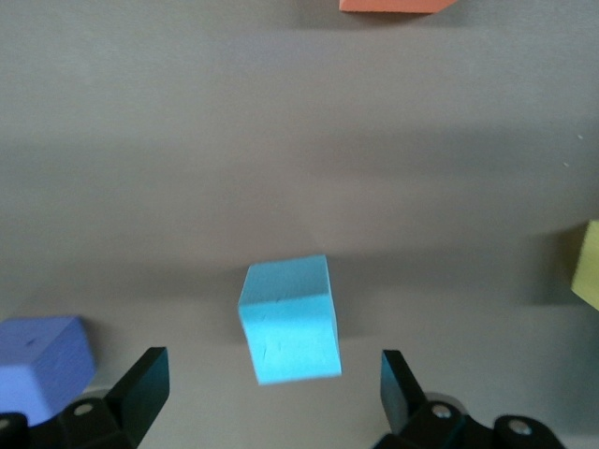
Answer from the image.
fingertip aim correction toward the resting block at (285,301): right by 2 mm; up by 6 mm
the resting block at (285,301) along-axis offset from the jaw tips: 60 mm
